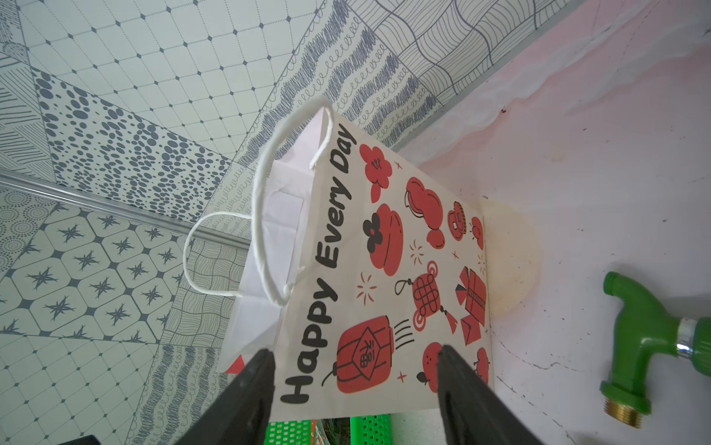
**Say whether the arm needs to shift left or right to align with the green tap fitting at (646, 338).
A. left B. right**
B.

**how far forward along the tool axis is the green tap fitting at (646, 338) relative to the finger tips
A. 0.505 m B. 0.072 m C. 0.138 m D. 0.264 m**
B.

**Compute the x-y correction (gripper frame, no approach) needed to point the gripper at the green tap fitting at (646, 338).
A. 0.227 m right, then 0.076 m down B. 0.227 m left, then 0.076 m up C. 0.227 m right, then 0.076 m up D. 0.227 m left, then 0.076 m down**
A.

